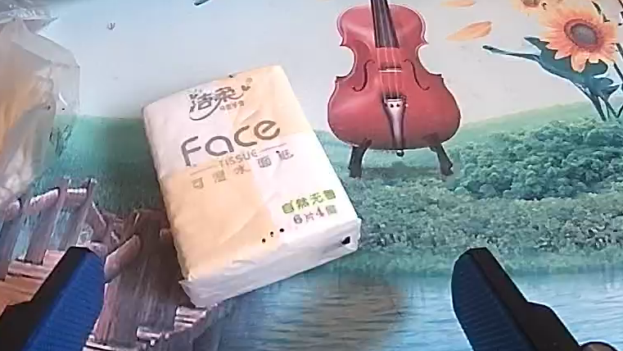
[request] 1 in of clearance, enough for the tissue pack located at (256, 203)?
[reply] no
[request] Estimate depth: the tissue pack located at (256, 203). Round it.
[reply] That's 5 in.
